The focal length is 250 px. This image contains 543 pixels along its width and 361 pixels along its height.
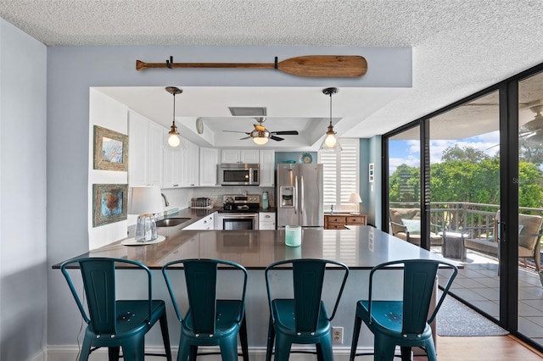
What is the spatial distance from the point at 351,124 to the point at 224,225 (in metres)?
2.79

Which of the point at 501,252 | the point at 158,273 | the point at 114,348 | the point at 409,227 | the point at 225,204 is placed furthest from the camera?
the point at 225,204

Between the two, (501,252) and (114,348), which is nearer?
(114,348)

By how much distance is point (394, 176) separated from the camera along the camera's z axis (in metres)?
4.55

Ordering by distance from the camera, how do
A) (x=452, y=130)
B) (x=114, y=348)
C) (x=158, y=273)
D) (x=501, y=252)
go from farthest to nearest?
(x=452, y=130), (x=501, y=252), (x=158, y=273), (x=114, y=348)

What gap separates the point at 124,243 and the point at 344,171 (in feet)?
13.8

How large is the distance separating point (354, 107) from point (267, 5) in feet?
4.05

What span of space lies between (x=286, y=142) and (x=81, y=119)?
319 centimetres

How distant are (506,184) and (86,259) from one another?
3.31m

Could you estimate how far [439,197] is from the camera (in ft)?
11.2

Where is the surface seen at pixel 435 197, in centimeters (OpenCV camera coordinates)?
(226, 23, 349)

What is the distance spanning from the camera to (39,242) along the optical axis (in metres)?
1.83

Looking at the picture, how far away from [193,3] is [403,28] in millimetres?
1324

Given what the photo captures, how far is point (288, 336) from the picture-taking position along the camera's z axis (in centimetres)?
133

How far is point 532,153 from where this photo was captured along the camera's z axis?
220cm

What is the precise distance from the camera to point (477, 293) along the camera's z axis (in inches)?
114

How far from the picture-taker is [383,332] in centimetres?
137

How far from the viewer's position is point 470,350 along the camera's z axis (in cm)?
210

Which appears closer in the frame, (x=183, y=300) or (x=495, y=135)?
(x=183, y=300)

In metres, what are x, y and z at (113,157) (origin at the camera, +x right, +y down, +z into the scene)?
(-1.32, -0.19, 2.11)

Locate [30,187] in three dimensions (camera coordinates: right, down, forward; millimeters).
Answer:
(-1681, 50, 1764)

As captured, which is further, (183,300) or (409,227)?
(409,227)

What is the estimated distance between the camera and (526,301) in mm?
2260
